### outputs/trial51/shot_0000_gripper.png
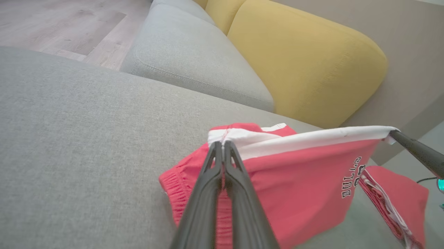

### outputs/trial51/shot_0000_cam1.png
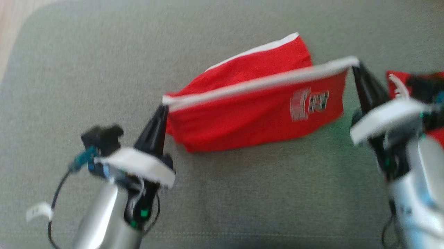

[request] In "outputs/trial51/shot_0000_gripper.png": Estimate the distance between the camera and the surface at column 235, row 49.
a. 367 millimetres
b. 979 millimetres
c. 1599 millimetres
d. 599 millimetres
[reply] b
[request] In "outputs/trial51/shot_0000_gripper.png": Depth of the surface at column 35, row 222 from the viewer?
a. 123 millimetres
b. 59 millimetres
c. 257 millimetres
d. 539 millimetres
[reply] a
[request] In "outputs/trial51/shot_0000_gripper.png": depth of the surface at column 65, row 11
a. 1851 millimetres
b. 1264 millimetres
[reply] b
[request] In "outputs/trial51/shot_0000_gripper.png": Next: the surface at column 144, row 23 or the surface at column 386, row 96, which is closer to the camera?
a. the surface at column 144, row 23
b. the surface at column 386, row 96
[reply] b
